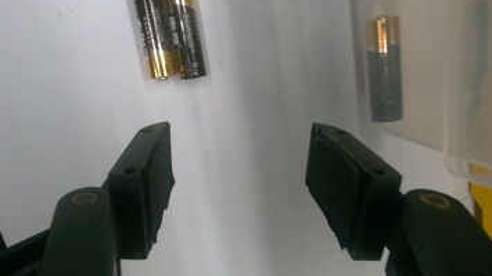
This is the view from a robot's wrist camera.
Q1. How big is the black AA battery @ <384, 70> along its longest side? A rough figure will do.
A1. 0.05 metres

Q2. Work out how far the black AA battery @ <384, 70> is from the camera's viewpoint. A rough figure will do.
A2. 0.14 metres

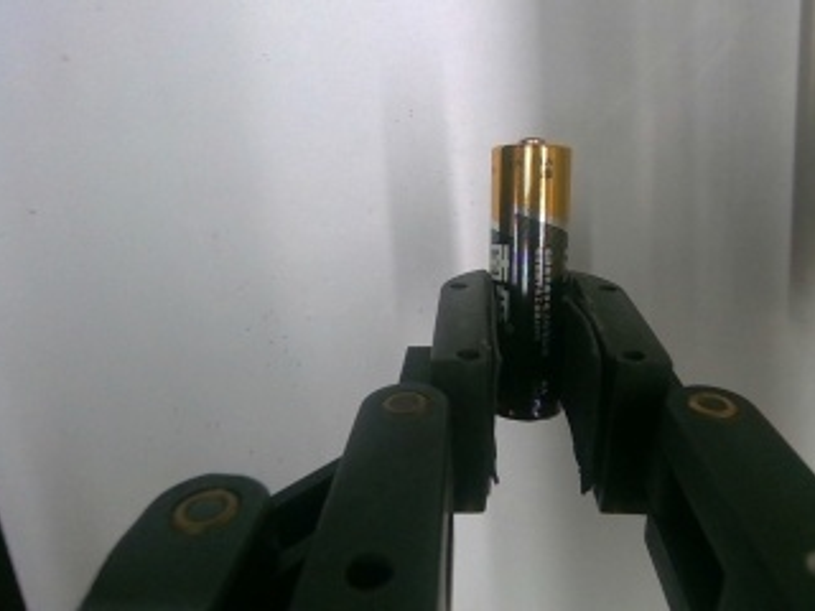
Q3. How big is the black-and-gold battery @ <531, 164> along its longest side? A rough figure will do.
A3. 0.05 metres

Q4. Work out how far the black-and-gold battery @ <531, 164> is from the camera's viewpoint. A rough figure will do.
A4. 0.08 metres

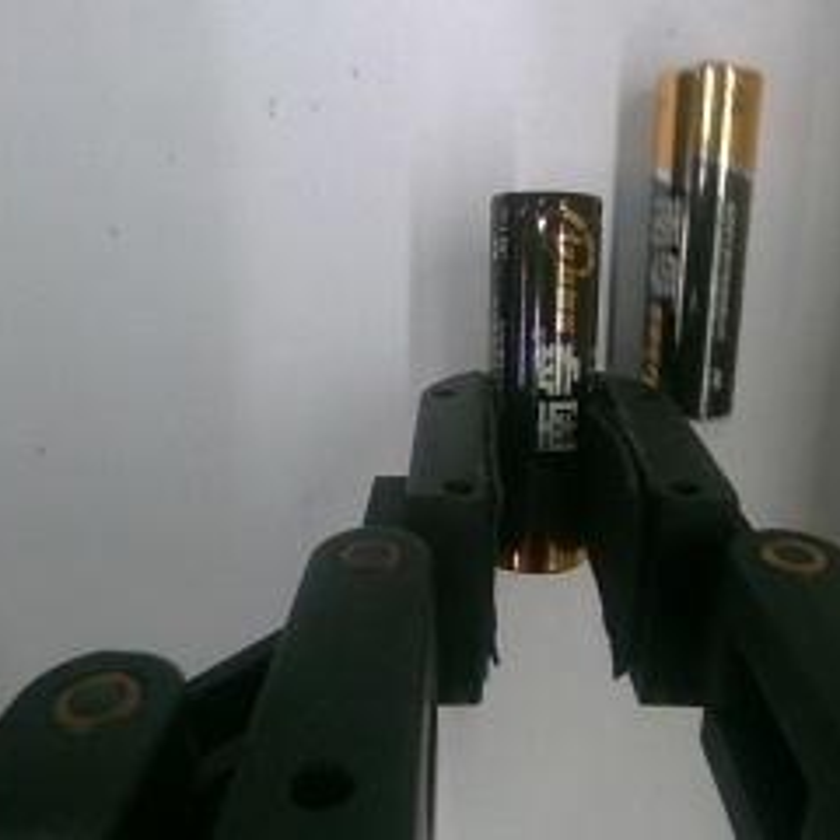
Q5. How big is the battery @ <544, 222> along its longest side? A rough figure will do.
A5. 0.05 metres

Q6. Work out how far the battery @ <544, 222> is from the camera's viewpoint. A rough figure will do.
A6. 0.08 metres

